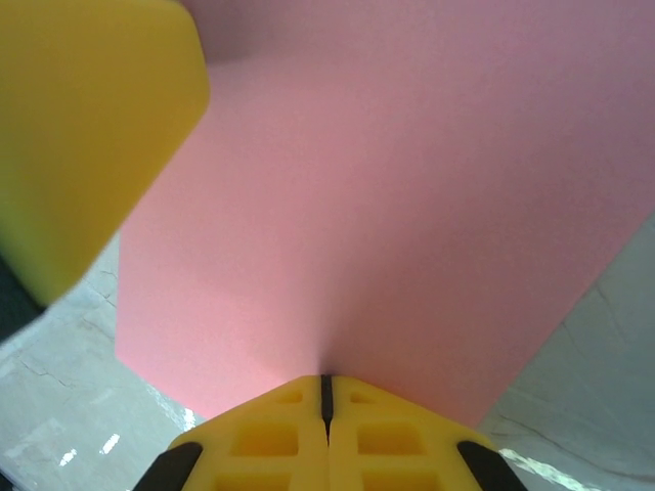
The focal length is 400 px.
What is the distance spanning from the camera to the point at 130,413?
15.1 cm

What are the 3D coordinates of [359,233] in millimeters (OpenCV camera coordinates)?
(7, -2, 73)

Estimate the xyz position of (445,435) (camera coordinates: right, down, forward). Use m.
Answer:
(0.020, 0.030, 0.065)

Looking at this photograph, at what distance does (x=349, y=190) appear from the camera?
0.231 ft

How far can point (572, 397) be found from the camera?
66 millimetres

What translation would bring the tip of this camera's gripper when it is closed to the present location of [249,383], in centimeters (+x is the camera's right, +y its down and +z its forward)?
(-2.1, 0.1, 1.4)

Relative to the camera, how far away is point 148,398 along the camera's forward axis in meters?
0.139

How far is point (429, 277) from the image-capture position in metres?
0.070

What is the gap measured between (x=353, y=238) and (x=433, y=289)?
0.055 ft

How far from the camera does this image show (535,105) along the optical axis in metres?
0.053

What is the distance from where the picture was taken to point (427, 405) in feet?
0.268

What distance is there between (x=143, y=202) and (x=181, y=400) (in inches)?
2.63

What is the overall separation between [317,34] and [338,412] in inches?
2.51

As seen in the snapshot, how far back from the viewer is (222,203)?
86mm

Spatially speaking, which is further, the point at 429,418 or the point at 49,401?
the point at 49,401

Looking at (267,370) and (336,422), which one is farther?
(267,370)

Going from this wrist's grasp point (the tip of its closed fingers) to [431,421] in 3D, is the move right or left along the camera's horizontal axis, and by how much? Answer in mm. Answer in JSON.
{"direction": "right", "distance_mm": 17}

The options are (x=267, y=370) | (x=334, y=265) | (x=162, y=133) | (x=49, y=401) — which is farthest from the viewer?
(x=49, y=401)

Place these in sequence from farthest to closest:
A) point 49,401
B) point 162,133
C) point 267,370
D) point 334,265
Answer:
point 49,401 → point 267,370 → point 334,265 → point 162,133

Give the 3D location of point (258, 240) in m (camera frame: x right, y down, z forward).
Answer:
(-0.014, -0.001, 0.085)

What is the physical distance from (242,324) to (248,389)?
0.070ft

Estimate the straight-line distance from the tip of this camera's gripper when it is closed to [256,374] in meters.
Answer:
0.022

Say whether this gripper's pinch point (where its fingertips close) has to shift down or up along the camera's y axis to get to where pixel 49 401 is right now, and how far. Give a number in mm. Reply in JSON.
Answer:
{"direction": "down", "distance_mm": 38}

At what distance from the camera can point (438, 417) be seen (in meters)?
0.070

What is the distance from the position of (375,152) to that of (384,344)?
1.50 inches

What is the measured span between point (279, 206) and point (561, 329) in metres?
0.053
